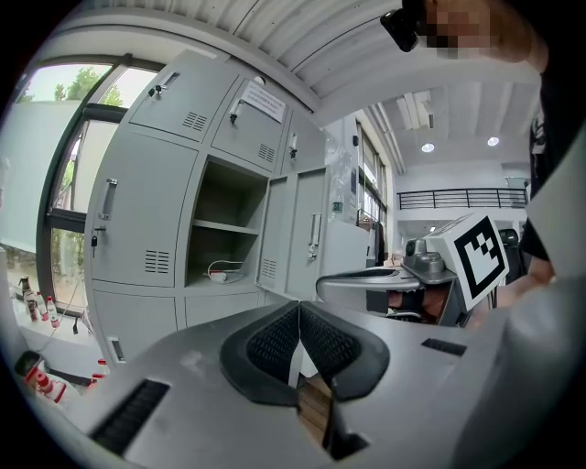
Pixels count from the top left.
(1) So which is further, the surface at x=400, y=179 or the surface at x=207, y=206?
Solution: surface at x=400, y=179
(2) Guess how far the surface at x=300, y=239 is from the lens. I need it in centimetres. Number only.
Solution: 41.9
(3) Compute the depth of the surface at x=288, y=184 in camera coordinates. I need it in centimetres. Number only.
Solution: 46.1
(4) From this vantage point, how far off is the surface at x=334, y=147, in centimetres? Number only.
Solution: 90.6
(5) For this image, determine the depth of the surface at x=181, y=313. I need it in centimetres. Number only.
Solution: 31.9
